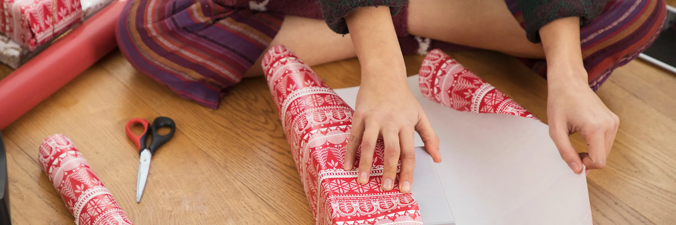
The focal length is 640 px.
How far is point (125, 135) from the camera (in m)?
1.081
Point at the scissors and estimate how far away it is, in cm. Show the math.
Location: (149, 148)
Endpoints: (136, 201), (155, 118)
Apparent size = sqrt((155 - 136)^2 + (201 - 118)^2) = 85 px
Real size ≈ 14.0 cm
Depth = focal length * real size / apparent size = 640 * 14.0 / 85 = 105.4 cm
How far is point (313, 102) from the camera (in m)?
0.951
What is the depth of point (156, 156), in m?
1.049
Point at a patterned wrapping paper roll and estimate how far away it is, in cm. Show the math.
Location: (464, 88)
Endpoints: (420, 68), (539, 119)
Apparent size = sqrt((539 - 420)^2 + (119 - 68)^2) = 129 px
Real size ≈ 20.9 cm
Depth = focal length * real size / apparent size = 640 * 20.9 / 129 = 103.7 cm
